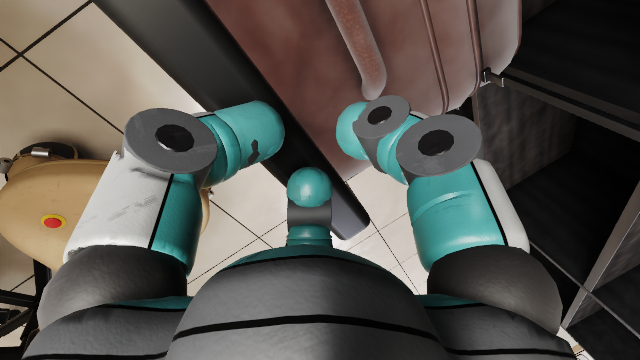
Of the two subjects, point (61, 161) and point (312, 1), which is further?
point (61, 161)

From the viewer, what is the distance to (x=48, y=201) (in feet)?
2.223

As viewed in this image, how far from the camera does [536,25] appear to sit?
57.7 cm

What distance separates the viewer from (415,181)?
77 mm

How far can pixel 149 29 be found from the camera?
92 millimetres

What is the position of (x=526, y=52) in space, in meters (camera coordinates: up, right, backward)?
(0.246, 0.398, -0.545)

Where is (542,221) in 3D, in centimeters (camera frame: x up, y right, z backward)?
(-13.1, 70.1, -89.1)

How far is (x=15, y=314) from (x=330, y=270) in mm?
1736

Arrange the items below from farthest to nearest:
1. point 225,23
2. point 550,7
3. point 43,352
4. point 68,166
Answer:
point 68,166 → point 550,7 → point 225,23 → point 43,352

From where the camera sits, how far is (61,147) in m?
0.782

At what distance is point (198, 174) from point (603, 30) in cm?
72.2

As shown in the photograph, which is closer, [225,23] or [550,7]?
[225,23]

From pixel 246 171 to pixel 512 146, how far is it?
0.915 meters

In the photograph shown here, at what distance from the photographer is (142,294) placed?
0.172 ft

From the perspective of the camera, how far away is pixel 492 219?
6.0cm

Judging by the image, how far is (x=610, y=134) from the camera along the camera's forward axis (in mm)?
815

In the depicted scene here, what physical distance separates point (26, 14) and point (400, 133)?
0.986 m

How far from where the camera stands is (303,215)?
13.3 cm

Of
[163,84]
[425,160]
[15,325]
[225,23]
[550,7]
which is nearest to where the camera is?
[425,160]

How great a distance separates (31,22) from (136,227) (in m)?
0.972

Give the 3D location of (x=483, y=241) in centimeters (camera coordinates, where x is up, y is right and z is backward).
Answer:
(-1.3, 3.4, -5.9)

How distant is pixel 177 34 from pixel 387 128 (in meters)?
0.077
